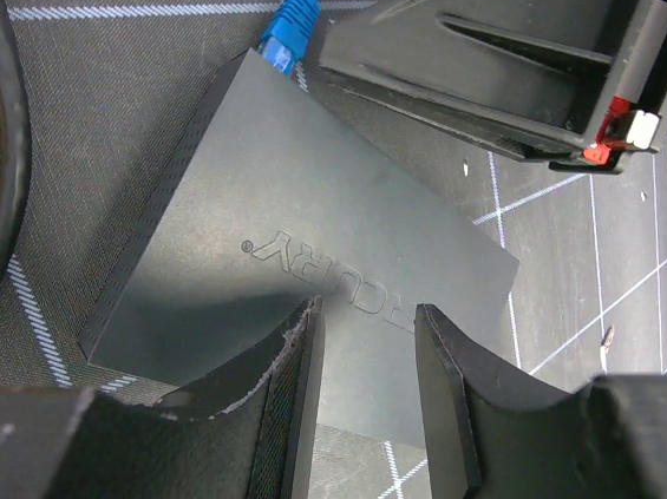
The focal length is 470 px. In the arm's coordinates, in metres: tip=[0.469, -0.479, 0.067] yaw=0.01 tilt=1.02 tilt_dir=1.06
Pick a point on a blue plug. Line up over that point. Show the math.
Blue plug: pixel (287, 35)
Where the gripper would land: (337, 306)
Gap right in the picture ≈ -0.017 m
Gap up in the picture ≈ 0.090 m
Picture right, in the arm's axes = (cos(yaw), sin(yaw)) = (cos(0.01), sin(0.01)) = (1.000, 0.010)
Picture up, in the arm's axes = (-sin(yaw), cos(yaw)) = (-0.010, 1.000)
Move = gap right × picture right + gap up × picture up = -0.017 × (1.000, 0.010) + 0.090 × (-0.010, 1.000) = (-0.018, 0.090) m
Goal = tip + move = (0.469, -0.479) + (-0.018, 0.090) = (0.451, -0.389) m
Distance to move = √((-0.018)² + 0.090²) = 0.092 m
Lined up before the move (within 0.02 m)? 0.092 ≥ 0.02, so no
